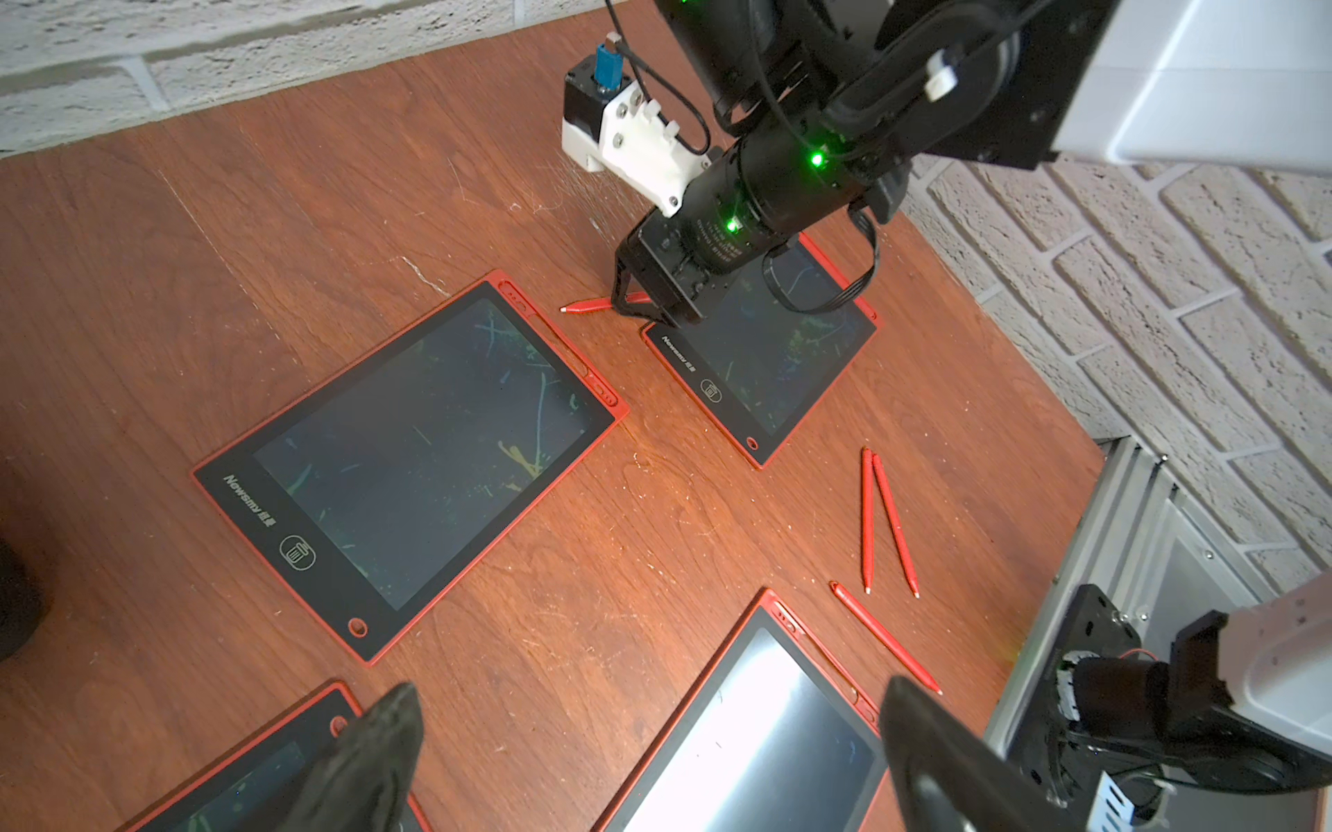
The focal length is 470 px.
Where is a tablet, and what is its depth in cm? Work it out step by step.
Position in the image: (372, 489)
Endpoints: (341, 371), (498, 539)
Size in pixels = √((498 − 341)² + (539 − 371)²) = 230 px
True size ≈ 14.2 cm
Distance from the camera = focal length × true size / size in pixels = 470 × 14.2 / 230 = 29.0 cm
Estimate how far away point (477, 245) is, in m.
0.355
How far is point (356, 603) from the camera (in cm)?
26.5
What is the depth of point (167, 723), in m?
0.228
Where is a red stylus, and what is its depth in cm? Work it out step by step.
Position in the image: (839, 591)
Endpoints: (830, 581), (941, 695)
Size in pixels = √((941 − 830)² + (695 − 581)²) = 159 px
True size ≈ 11.9 cm
Distance from the camera = focal length × true size / size in pixels = 470 × 11.9 / 159 = 35.2 cm
